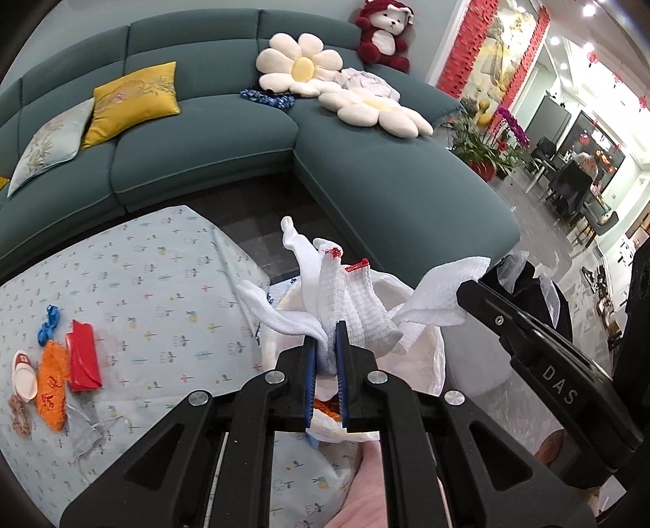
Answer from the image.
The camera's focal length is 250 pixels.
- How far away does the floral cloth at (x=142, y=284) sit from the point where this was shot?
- Around 30.9 cm
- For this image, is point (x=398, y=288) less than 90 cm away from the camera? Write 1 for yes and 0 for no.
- 1
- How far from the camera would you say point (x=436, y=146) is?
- Around 95.0 cm
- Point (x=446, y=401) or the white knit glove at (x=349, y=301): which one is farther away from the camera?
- The white knit glove at (x=349, y=301)
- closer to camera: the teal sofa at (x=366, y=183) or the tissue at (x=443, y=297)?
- The tissue
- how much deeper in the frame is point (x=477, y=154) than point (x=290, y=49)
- Around 43.4 cm
